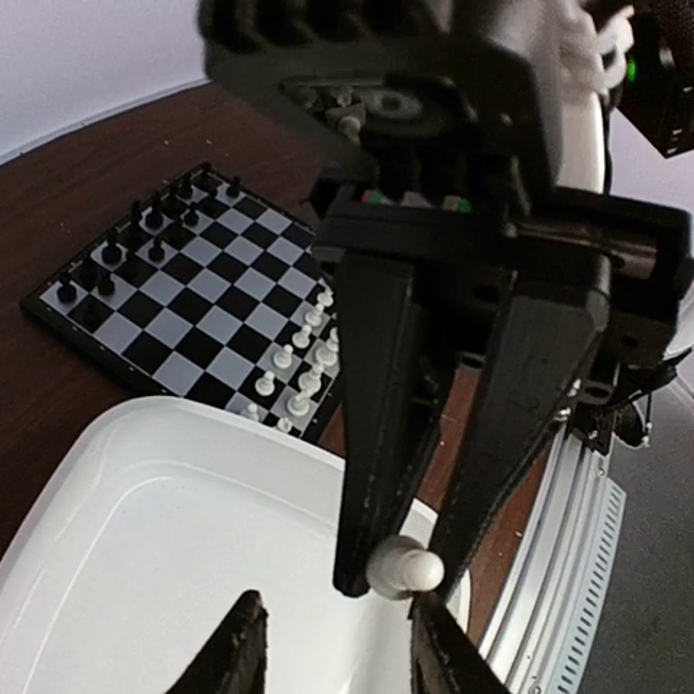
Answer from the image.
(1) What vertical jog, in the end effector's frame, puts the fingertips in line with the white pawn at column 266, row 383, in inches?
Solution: Down: 3.7in
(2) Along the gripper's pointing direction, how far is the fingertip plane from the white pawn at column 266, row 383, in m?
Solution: 0.294m
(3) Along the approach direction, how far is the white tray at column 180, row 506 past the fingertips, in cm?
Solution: 19.6cm
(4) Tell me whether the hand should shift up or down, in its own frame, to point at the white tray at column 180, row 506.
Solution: Down
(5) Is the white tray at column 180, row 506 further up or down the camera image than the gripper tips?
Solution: Up
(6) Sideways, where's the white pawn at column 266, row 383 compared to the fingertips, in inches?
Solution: Left: 2.4in
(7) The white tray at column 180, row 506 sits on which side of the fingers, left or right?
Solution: Left
